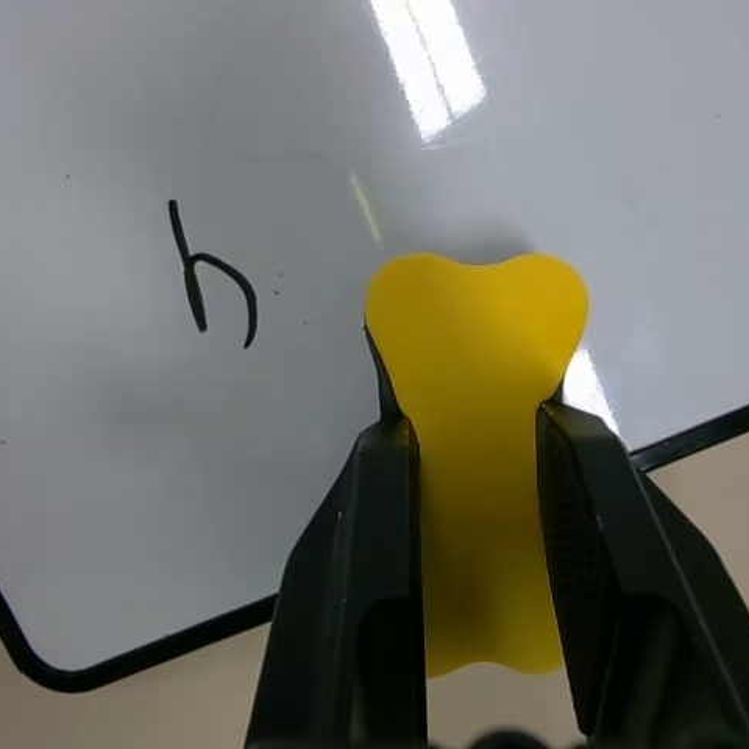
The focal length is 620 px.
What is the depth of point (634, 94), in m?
0.10
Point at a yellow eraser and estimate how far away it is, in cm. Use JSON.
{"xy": [476, 337], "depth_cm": 9.3}
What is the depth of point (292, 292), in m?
0.11
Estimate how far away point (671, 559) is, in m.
0.06
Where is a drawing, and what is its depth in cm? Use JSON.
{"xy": [189, 267], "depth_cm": 11.3}
